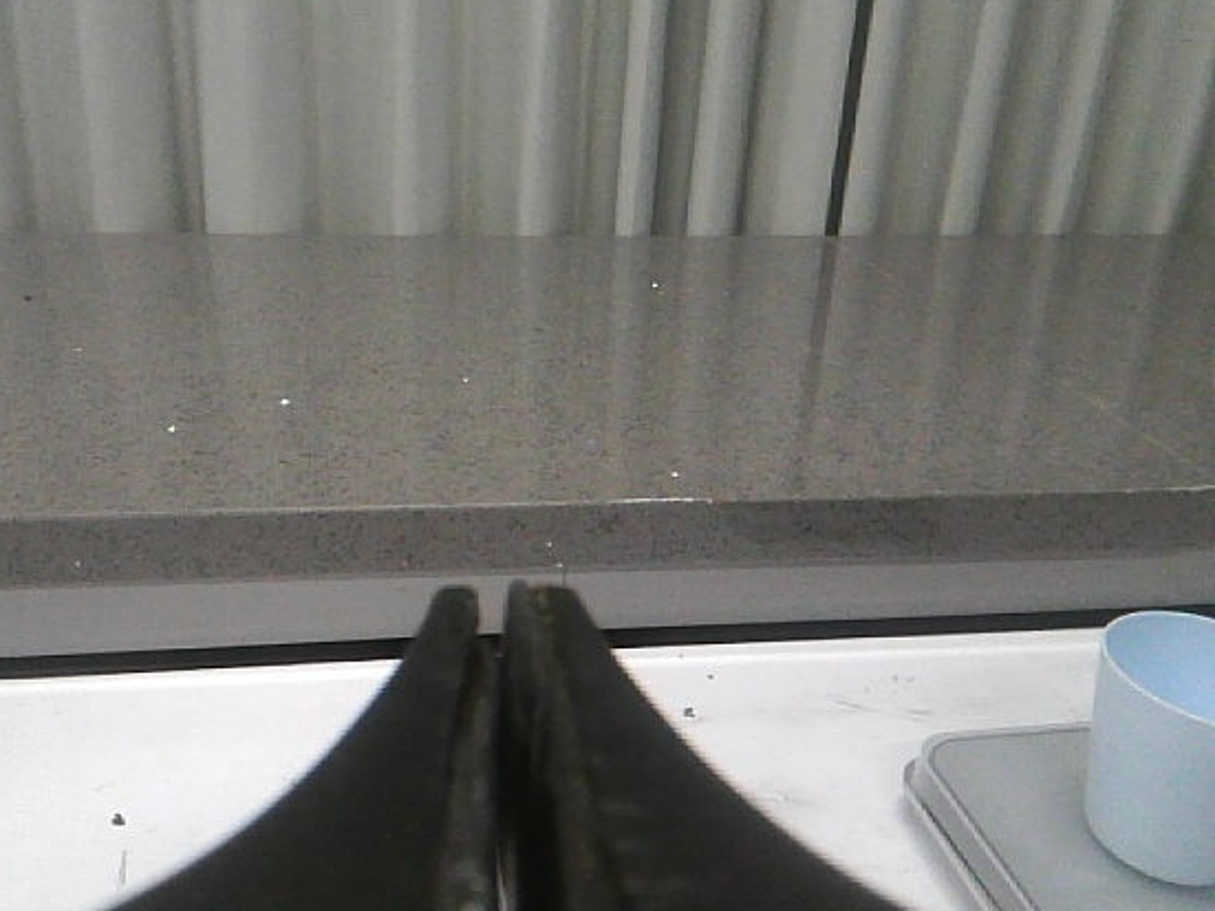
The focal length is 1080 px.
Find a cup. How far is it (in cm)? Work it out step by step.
Pixel: (1154, 748)
Opposite edges: (1149, 612), (1149, 876)
Apparent span = 876 - 612 = 264 px
True span: about 10.0 cm
Depth = focal length * true span / apparent span = 1080 * 10.0 / 264 = 40.9 cm
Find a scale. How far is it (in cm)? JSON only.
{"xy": [1006, 843], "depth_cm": 43.6}
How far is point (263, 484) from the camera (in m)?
0.598
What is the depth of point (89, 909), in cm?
44.7
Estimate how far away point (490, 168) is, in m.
1.224
